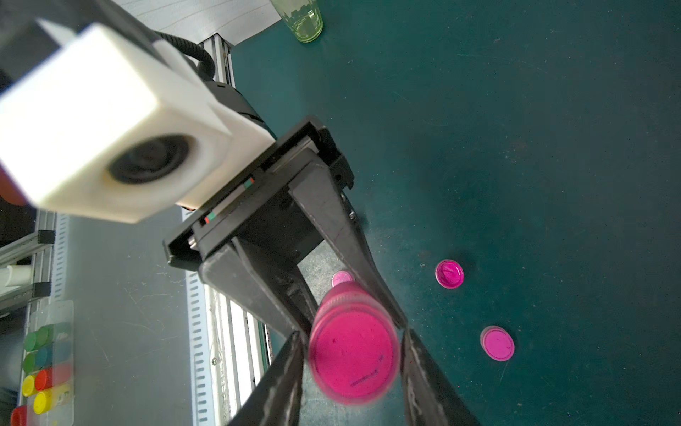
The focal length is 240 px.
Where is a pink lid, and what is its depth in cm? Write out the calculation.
Position in the image: (495, 339)
Edge pixels: (486, 352), (508, 334)
Span in pixels = √((508 − 486)² + (352 − 334)²) = 28 px
Physical span ≈ 3.3 cm
Distance = focal length × physical span / span in pixels = 240 × 3.3 / 28 = 28.3 cm
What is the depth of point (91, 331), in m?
0.48
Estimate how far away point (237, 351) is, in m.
0.38
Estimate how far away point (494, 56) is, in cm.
36.2
